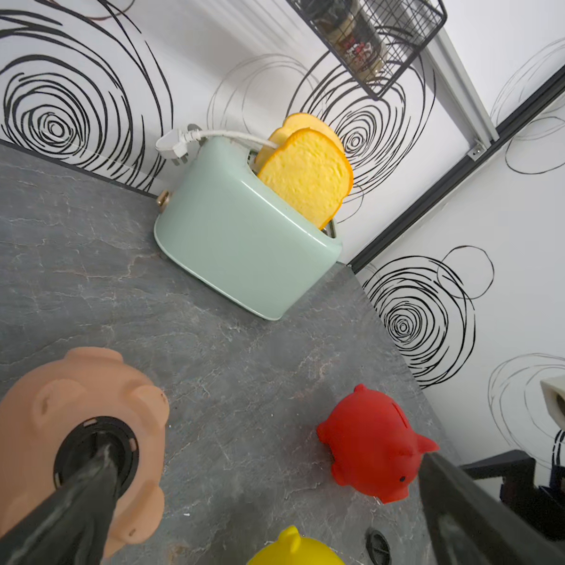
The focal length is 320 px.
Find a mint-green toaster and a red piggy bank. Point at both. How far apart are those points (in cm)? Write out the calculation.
Mint-green toaster: pixel (229, 230), depth ≈ 39.1 cm
Red piggy bank: pixel (376, 446), depth ≈ 36.0 cm
Gap in the image plane ≈ 29.1 cm
Depth gap = 39.1 - 36.0 = 3.1 cm
Straight-line distance = √(gap in the image plane² + depth gap²) = √(29.1² + 3.1²) = 29.3 cm
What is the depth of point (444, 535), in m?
0.082
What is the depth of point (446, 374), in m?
0.737
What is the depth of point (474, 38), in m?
0.532
